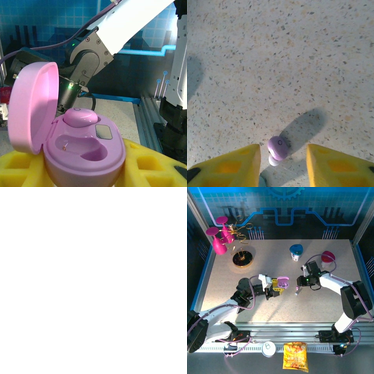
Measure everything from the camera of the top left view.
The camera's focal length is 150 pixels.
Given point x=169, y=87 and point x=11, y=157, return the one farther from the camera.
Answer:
point x=169, y=87
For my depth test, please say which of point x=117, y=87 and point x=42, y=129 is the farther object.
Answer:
point x=117, y=87
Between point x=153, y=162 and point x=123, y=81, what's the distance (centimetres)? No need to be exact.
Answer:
~66 cm
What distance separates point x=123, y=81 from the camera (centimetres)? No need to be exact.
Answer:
~72 cm
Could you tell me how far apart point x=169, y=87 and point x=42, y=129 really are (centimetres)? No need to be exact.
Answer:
~37 cm
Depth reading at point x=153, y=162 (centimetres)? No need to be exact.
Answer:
~7 cm
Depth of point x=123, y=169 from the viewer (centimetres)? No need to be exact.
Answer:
~7 cm
